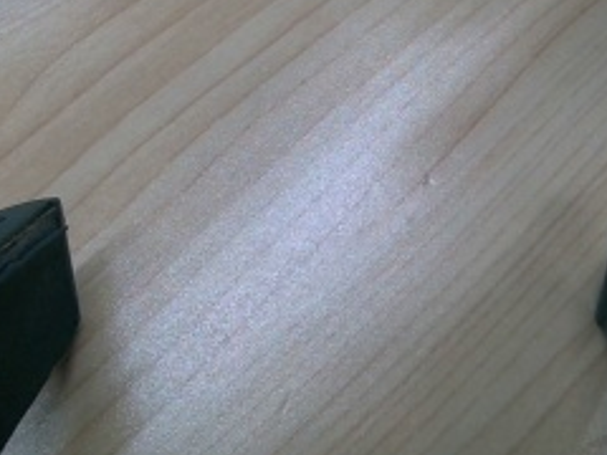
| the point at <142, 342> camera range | 3.8 inches |
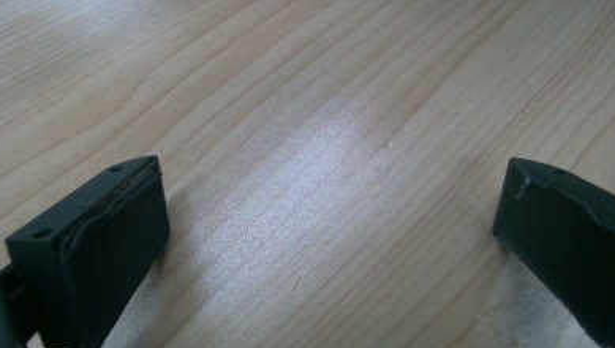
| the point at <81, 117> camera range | 4.4 inches |
